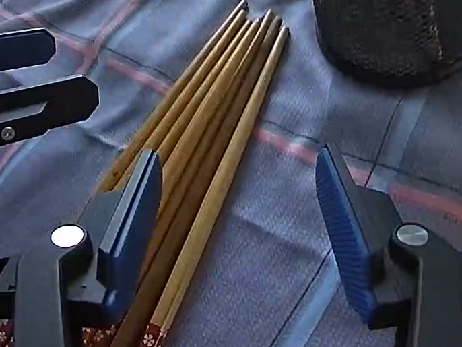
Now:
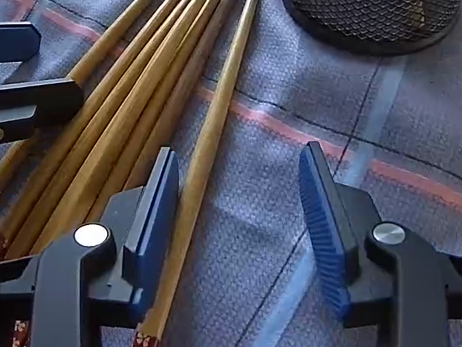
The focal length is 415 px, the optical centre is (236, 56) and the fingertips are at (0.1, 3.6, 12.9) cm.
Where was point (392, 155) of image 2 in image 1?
[411, 179]
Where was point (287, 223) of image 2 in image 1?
[317, 239]
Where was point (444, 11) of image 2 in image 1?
[461, 44]
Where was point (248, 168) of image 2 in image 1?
[285, 192]
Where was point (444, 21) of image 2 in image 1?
out of view
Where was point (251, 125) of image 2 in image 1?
[288, 156]
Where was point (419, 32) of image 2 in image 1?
[438, 65]
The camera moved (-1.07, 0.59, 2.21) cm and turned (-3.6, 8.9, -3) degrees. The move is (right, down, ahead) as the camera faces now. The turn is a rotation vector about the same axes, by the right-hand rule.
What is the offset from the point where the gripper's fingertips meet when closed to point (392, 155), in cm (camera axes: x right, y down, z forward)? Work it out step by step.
Match in image 1: (411, 179)
Lens distortion: too large to triangulate
Depth by eye ≈ 12.2 cm
Right of the camera ≈ 4.9 cm
Down from the camera ≈ 3.1 cm
Offset = (right, down, depth) − fingertips = (4.9, 3.1, 12.2) − (0.1, 3.6, 12.9) = (4.8, -0.5, -0.7) cm
Between the fingers? maybe
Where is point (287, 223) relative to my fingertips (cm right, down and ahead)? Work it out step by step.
Match in image 1: (317, 239)
Lens distortion: too large to triangulate
Depth by eye ≈ 11.5 cm
Right of the camera ≈ 1.5 cm
Down from the camera ≈ 4.9 cm
Offset = (right, down, depth) − fingertips = (1.5, 4.9, 11.5) − (0.1, 3.6, 12.9) = (1.4, 1.3, -1.4) cm
Between the fingers? yes
